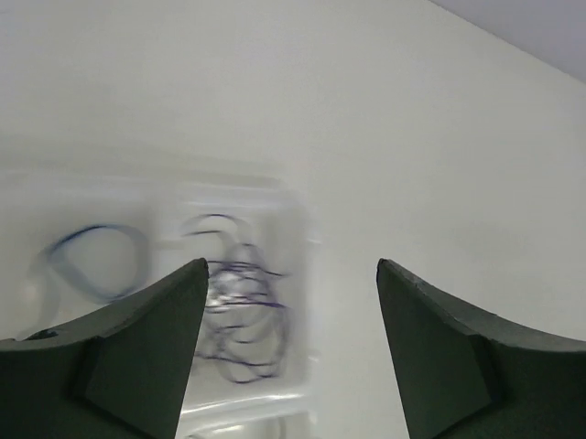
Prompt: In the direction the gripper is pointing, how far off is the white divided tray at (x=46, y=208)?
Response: 4.3 inches

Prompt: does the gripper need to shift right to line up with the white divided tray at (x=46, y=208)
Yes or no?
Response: no

